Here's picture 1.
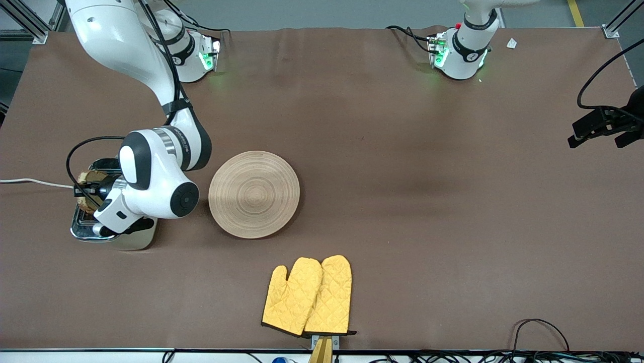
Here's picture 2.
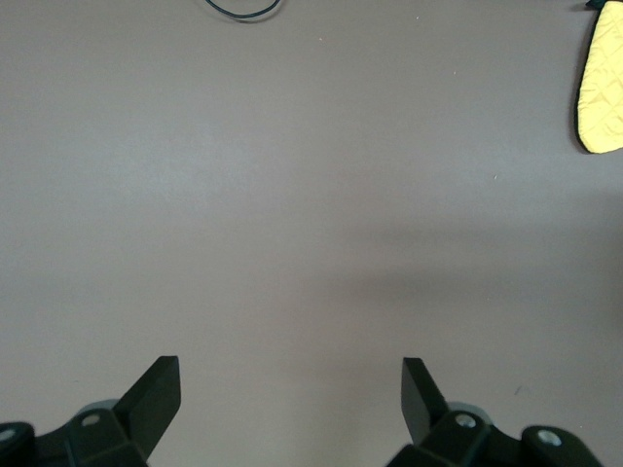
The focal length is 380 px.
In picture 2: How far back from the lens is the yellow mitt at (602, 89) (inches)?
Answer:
23.4 inches
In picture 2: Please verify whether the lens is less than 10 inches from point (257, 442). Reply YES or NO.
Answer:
NO
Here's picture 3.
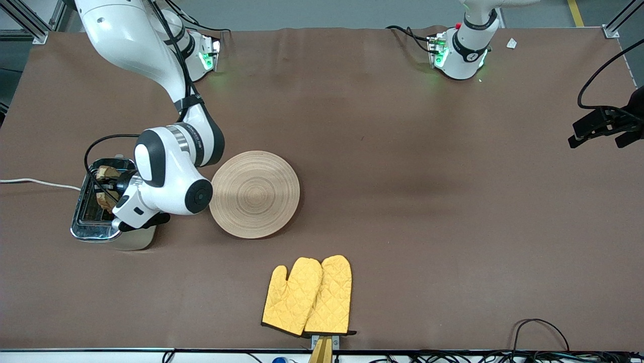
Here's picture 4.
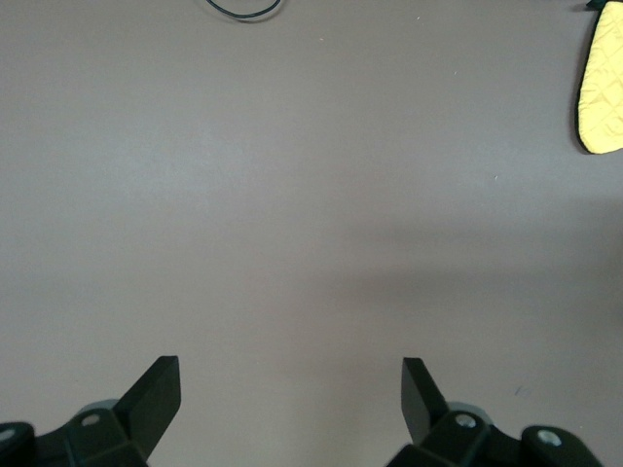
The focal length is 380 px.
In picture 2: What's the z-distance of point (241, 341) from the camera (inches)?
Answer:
25.1 inches
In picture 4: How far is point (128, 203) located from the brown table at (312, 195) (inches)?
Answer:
11.7 inches
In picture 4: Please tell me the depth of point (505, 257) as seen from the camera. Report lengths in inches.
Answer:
25.1 inches
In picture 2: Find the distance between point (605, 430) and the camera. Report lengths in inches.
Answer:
26.8 inches
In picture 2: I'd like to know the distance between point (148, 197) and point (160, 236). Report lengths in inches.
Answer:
2.6 inches
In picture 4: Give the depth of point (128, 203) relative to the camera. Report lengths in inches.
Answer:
23.9 inches
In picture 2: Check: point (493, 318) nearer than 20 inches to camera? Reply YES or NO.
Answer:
NO
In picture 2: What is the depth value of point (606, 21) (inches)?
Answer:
23.1 inches
